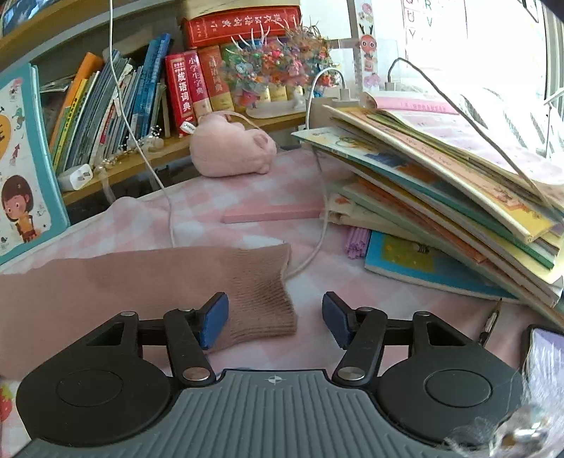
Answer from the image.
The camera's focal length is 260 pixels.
In three-dimensional space, how far apart are the surface at (239, 272) and the pink plush pig near (231, 150)? ~0.174 meters
Is the gap between the camera and the surface at (322, 383) smaller than 0.08 meters? (Y/N) Y
What is the distance between the surface at (322, 383) and the surface at (483, 336), measured point to point? ~0.132 meters
the depth at the pink plush pig near (231, 150)? ~0.298 meters
Give the depth of the surface at (69, 250) relative to the camera. ~0.251 meters
Let me know the depth of the surface at (163, 131). ~0.374 meters
Depth comparison between the surface at (431, 131) and the surface at (483, 336): which is farther? The surface at (431, 131)
Depth to the surface at (239, 272), please. ~0.181 meters
